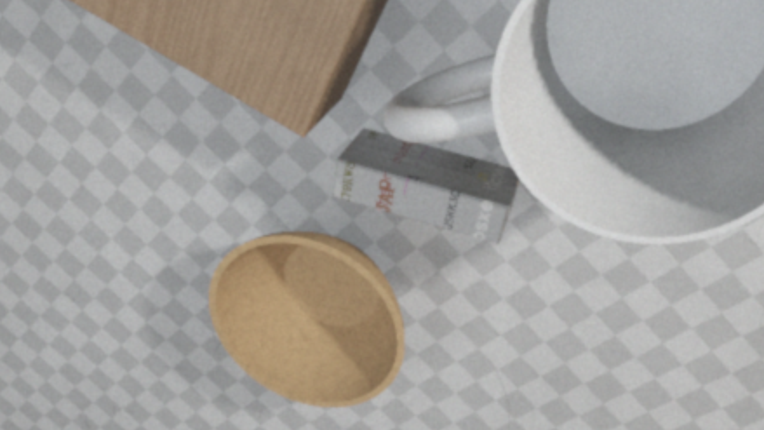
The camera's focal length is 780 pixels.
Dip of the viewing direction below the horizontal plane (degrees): 57°
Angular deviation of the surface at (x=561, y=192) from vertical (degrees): 2°
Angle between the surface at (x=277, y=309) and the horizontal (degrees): 56°
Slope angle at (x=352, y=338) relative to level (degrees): 55°
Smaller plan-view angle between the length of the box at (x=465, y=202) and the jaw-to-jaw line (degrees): 10°
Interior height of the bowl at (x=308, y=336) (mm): 30mm
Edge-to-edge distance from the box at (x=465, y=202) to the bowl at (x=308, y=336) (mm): 18mm
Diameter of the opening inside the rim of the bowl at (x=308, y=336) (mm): 75mm
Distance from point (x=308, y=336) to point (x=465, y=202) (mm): 111mm
